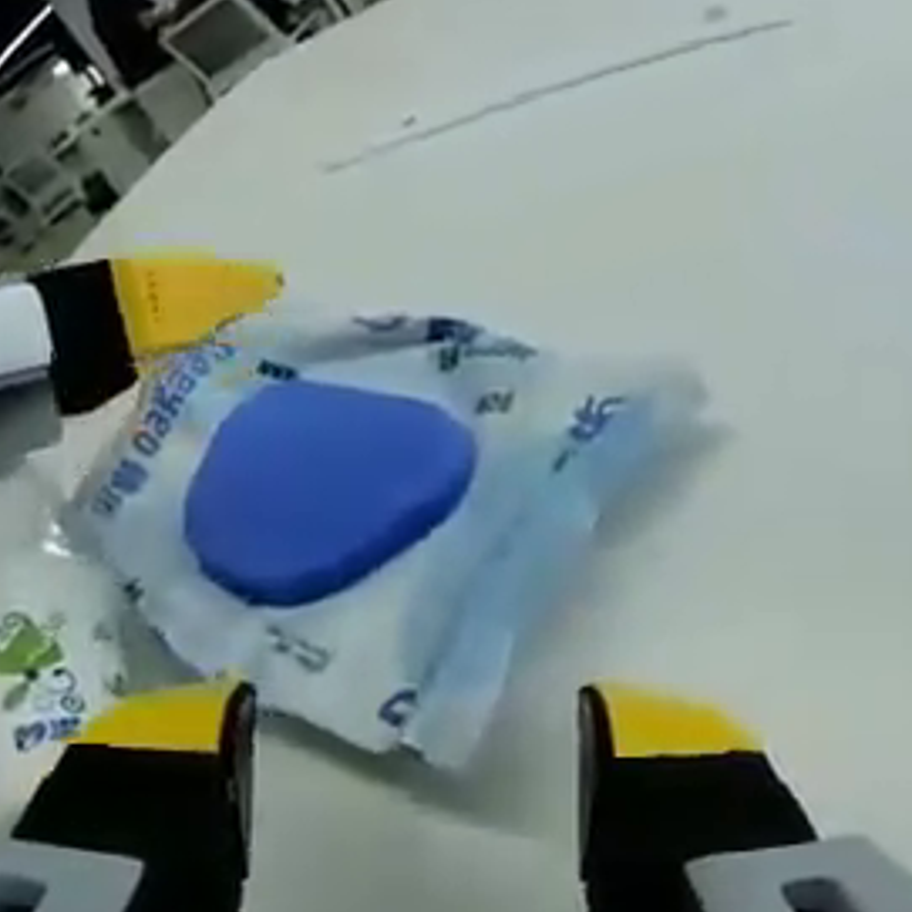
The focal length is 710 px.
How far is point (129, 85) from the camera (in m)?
3.304
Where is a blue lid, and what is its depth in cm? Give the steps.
Position in the image: (321, 482)
Edges: (200, 560), (428, 404)
Size in pixels = √((428 − 200)² + (560 − 404)²) = 276 px
Actual size ≈ 8.3 cm
Depth = focal length × actual size / size in pixels = 710 × 8.3 / 276 = 21.4 cm
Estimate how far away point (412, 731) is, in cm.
12.1
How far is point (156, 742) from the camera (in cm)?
8.0
